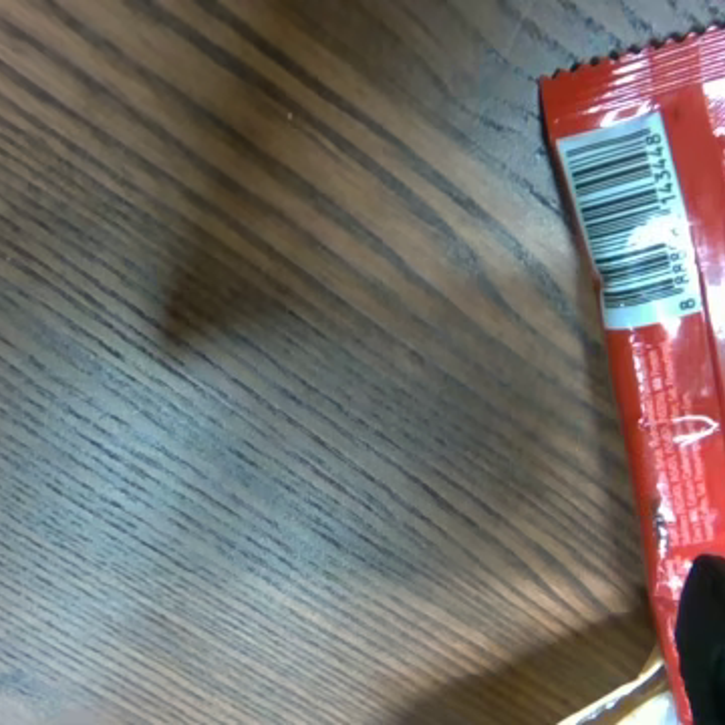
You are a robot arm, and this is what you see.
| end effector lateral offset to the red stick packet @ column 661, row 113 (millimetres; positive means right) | 54 |
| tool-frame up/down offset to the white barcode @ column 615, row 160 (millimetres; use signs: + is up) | 56 |
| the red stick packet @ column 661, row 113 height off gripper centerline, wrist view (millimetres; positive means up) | 63 |
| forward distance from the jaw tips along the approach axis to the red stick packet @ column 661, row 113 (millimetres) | 37 |
